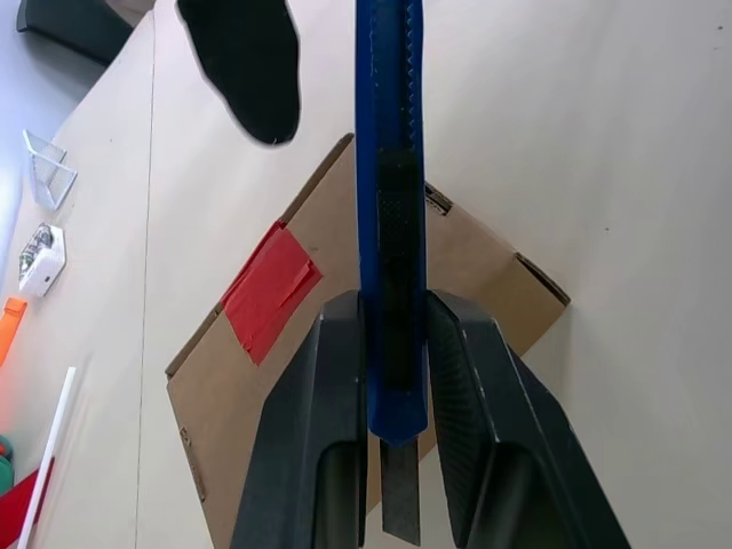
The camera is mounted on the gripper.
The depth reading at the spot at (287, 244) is 168mm.
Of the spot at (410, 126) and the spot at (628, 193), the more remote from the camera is the spot at (628, 193).
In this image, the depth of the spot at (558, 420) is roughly 63mm.
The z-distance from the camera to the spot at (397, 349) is 91mm.
